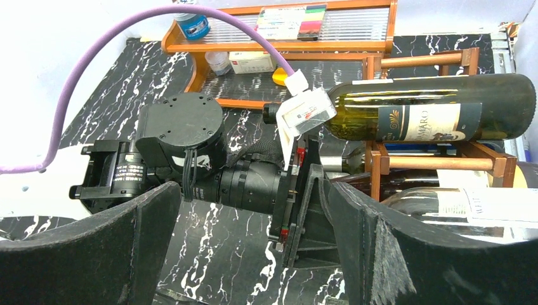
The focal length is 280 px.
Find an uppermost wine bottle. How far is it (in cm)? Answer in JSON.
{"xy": [475, 107], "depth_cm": 28.2}
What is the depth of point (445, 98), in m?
0.290
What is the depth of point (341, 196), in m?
0.129
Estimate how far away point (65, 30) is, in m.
0.826
